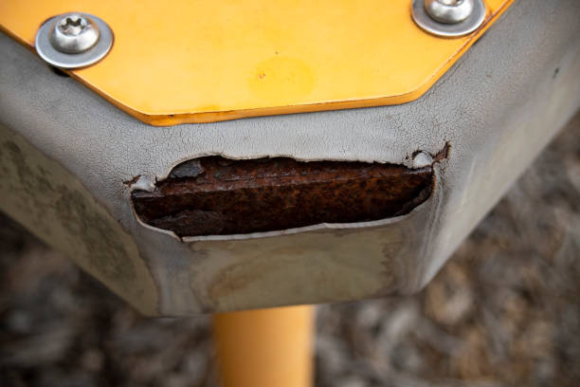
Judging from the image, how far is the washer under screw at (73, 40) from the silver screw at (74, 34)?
2 mm
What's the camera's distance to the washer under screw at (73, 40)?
301 mm
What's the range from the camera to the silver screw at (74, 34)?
302 mm
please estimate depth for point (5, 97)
302 mm
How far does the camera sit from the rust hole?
289 mm
